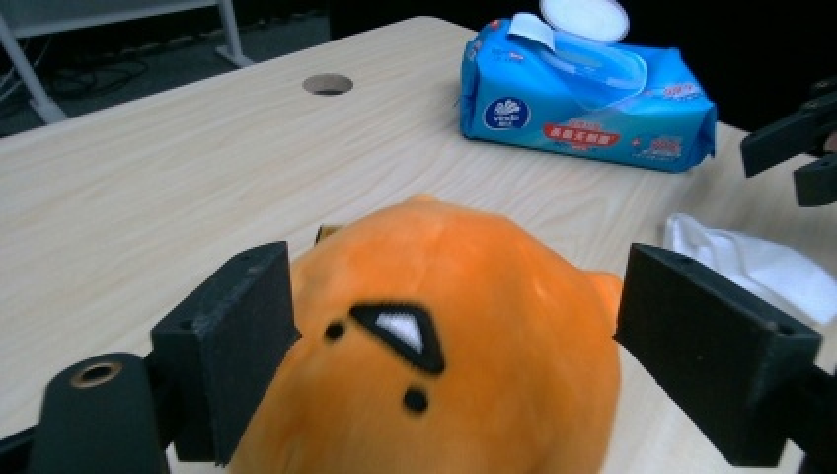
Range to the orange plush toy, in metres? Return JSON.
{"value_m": 0.10}
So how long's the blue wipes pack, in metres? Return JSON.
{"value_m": 0.20}
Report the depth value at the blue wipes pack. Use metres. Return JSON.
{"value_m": 0.32}
